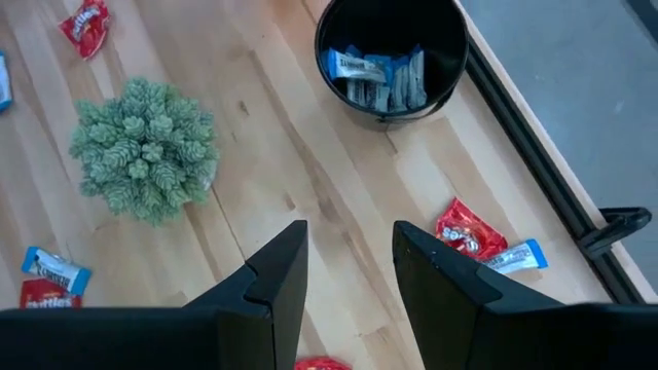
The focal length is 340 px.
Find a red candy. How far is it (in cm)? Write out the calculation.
Pixel: (465, 231)
Endpoints: (443, 214), (494, 255)
Size in the image = √((494 − 443)² + (255 − 214)²) = 65 px
Physical size ≈ 7.2 cm
Depth = focal length × physical size / size in the image = 340 × 7.2 / 65 = 37.7 cm
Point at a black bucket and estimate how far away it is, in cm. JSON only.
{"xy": [385, 26], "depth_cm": 39.2}
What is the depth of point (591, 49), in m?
1.244
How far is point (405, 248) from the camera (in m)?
0.094
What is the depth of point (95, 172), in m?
0.299
